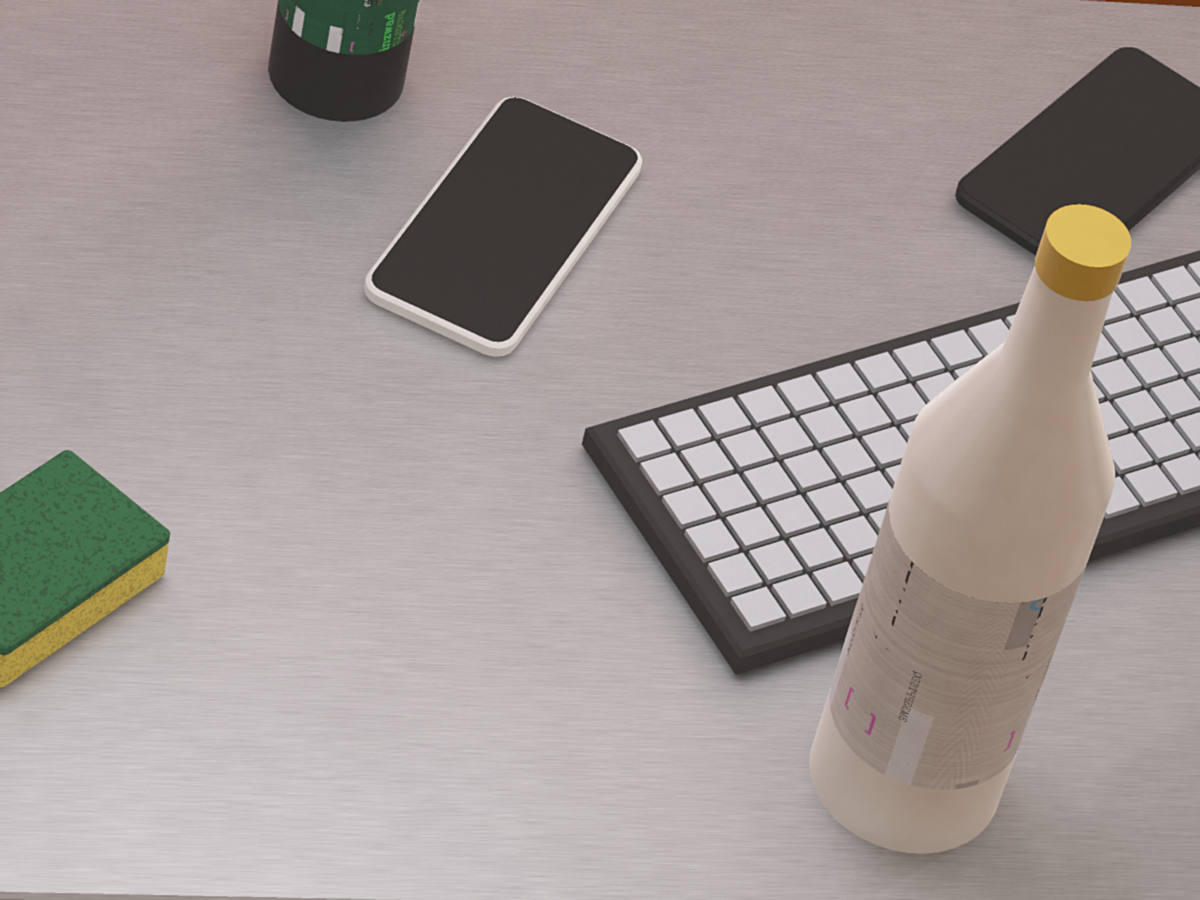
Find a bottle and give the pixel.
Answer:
[976,564]

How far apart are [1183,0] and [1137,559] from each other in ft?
5.26

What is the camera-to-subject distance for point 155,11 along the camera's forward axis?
2.05 meters

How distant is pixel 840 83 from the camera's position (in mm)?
2093

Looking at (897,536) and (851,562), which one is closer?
(897,536)

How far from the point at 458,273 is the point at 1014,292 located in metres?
0.25

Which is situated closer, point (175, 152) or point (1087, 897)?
point (1087, 897)

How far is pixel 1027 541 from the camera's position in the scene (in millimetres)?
1669

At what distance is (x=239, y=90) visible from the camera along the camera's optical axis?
2.03 m

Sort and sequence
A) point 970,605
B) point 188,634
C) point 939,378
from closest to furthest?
point 970,605 < point 188,634 < point 939,378

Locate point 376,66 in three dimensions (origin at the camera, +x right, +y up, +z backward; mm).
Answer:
(-96, 164, -2004)

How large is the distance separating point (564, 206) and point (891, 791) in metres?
0.34

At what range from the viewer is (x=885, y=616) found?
1728 millimetres

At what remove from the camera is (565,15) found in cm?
209.3

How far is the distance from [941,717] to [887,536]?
0.08 m

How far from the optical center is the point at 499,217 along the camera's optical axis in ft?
6.52

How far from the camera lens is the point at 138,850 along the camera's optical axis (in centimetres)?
174.3

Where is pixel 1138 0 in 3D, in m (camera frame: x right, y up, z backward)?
(0.398, 0.332, -3.460)
